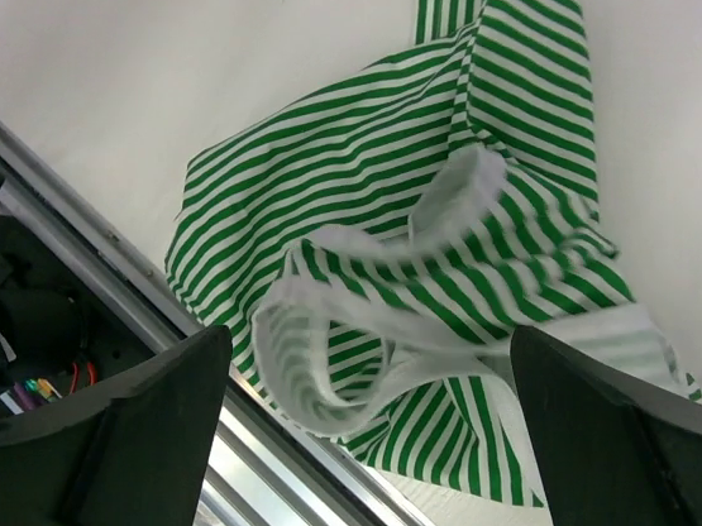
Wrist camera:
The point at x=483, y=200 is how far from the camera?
0.222 m
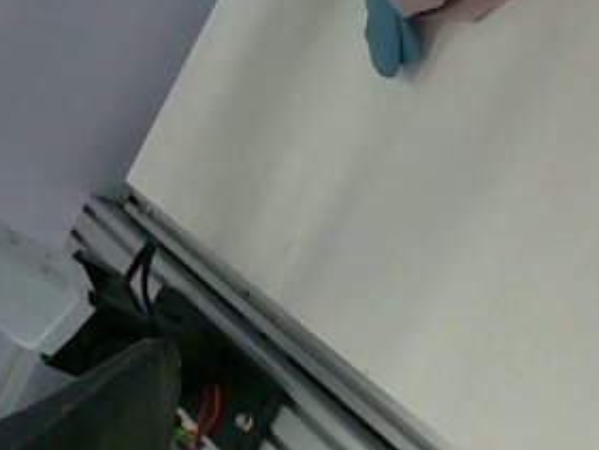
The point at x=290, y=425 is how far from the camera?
0.629 m
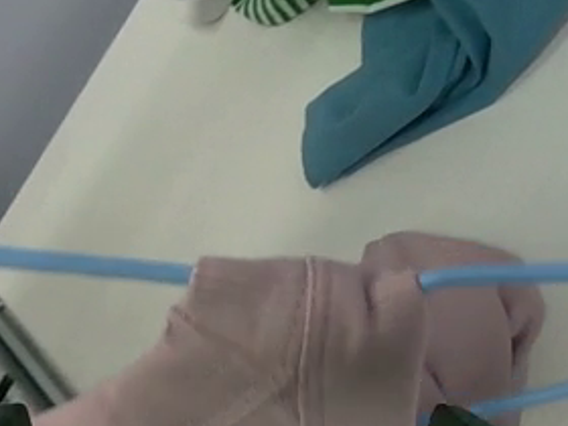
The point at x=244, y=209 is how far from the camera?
0.515 m
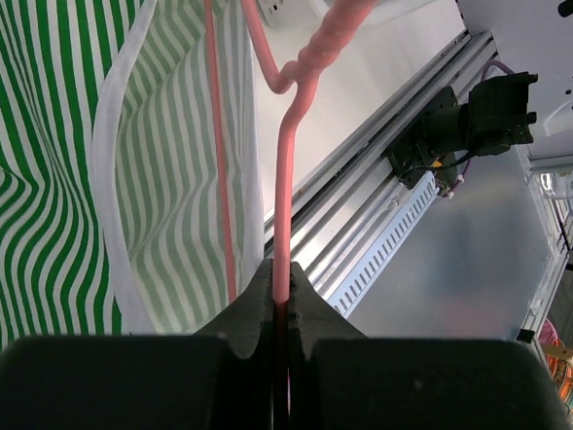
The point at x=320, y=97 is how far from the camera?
0.443 m
